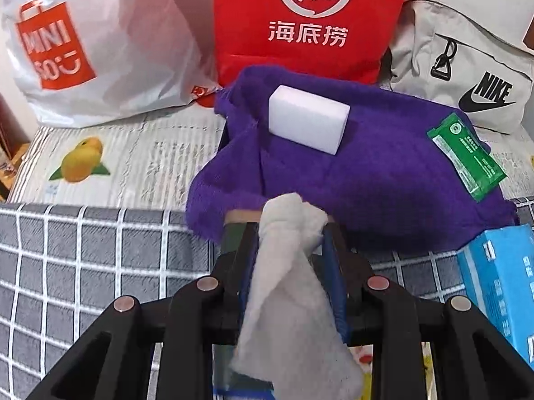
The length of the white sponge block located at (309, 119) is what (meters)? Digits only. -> 0.084
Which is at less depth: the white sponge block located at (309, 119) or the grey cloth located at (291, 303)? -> grey cloth
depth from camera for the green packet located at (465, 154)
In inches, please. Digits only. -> 12.6
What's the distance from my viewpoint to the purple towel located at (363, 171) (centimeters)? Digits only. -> 29.9
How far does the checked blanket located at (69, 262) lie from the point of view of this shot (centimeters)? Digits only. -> 17.7
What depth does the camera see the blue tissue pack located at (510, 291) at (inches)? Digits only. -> 6.7
